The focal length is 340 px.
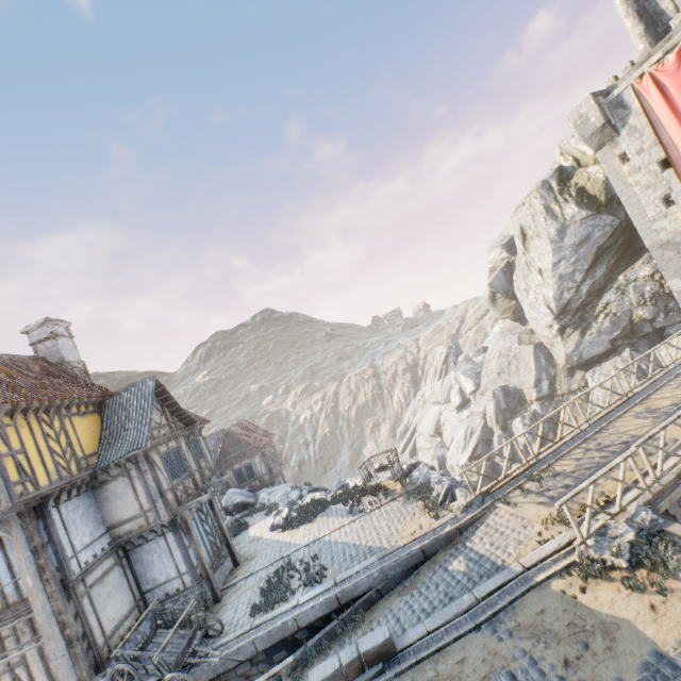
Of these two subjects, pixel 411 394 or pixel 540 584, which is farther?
pixel 411 394

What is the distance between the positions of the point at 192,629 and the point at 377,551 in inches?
258

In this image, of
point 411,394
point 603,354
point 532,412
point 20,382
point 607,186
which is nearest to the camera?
point 20,382

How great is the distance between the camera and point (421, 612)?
31.8 ft

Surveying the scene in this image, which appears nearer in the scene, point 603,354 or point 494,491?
point 494,491

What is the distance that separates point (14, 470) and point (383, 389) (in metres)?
56.8

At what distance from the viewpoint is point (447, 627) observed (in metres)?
7.92

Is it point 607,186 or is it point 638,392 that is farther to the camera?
point 607,186

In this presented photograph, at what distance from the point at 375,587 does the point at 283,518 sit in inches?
348

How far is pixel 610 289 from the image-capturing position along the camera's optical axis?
77.6ft

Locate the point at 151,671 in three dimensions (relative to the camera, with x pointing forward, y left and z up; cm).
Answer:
(1048, 581, -1020)

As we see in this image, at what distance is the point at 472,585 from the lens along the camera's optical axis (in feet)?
31.0

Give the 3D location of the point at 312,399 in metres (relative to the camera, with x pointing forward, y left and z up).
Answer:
(74.06, 6.13, -12.85)

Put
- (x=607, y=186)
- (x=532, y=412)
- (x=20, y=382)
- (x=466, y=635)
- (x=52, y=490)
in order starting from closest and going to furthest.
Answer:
(x=466, y=635) < (x=52, y=490) < (x=20, y=382) < (x=607, y=186) < (x=532, y=412)

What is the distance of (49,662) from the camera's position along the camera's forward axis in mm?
10773

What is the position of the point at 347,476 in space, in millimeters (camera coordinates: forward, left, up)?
(48375, -983, -19274)

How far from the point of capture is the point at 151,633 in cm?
1159

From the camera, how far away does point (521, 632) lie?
7109mm

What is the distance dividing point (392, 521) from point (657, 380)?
1345 cm

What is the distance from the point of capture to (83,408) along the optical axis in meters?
14.4

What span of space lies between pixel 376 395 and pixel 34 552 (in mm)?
54158

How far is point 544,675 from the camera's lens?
6168 mm

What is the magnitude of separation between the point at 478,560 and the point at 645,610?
428cm
